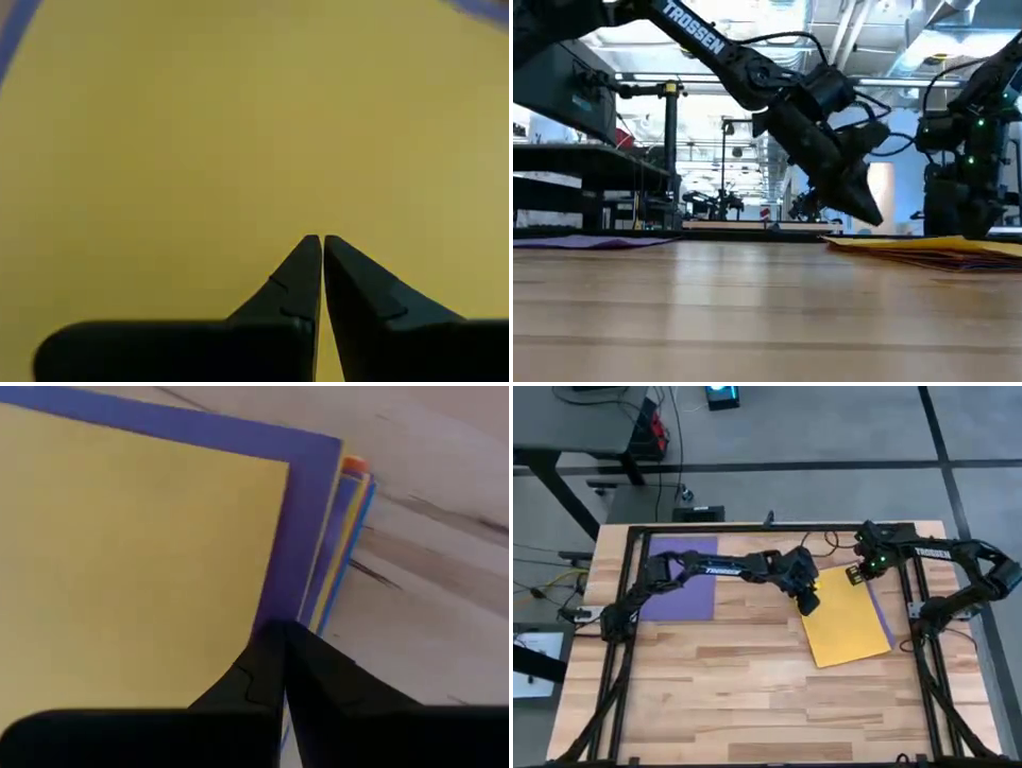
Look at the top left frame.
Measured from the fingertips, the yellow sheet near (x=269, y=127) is 7.3 centimeters away.
